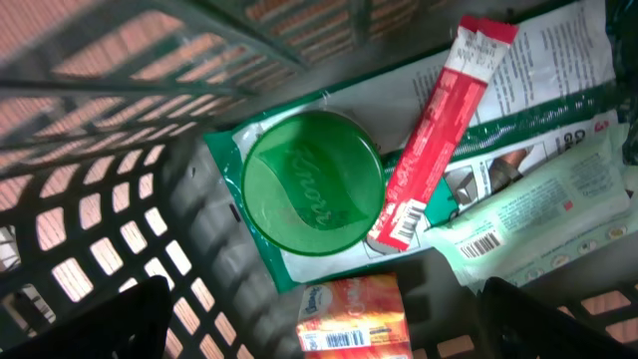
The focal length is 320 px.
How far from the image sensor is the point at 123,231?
0.694 ft

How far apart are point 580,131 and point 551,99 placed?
0.092 feet

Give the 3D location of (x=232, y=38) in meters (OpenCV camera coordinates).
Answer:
(-0.026, -0.041, 0.094)

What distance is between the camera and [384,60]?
20.9 cm

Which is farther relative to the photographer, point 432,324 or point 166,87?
point 432,324

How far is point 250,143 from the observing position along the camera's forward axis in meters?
0.23

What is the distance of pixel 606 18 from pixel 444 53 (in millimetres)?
90

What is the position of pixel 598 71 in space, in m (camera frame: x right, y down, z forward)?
(0.166, -0.066, 0.193)

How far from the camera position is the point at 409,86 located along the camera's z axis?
210mm

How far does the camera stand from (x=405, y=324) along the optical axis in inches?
8.60

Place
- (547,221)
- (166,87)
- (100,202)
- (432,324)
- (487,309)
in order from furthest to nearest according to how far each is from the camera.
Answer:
(432,324)
(547,221)
(100,202)
(166,87)
(487,309)

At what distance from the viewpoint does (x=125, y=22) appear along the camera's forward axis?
0.198ft

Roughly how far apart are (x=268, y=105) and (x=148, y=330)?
0.17 m

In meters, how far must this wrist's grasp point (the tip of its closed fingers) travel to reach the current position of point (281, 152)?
0.07

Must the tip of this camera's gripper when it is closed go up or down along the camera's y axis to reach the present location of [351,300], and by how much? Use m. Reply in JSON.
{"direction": "down", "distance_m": 0.055}

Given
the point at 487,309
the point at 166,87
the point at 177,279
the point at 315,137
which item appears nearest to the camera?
the point at 487,309

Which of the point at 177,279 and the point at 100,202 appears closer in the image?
the point at 100,202

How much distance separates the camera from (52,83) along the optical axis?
0.07 meters

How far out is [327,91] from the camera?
0.720 feet

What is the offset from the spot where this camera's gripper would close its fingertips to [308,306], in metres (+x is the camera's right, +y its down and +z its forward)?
(-0.009, 0.061, 0.147)

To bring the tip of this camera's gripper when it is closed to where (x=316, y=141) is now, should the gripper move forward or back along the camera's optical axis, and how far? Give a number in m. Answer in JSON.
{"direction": "forward", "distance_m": 0.043}

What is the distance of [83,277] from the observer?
0.18 metres

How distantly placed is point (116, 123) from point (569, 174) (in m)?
0.25

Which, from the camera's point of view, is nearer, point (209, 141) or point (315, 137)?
point (315, 137)

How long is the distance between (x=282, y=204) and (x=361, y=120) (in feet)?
0.33

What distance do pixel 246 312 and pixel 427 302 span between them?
0.516 feet

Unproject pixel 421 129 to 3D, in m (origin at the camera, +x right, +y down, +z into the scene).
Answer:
(0.065, -0.033, 0.211)
